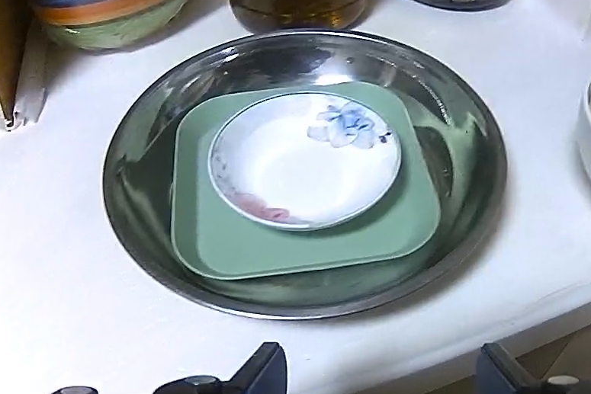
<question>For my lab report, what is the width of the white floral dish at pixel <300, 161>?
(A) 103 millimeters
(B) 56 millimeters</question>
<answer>A</answer>
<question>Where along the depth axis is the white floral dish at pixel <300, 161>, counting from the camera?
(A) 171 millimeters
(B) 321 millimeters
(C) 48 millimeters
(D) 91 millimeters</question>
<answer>B</answer>
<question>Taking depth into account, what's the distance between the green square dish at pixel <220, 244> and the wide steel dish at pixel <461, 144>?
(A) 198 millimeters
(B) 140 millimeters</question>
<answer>B</answer>
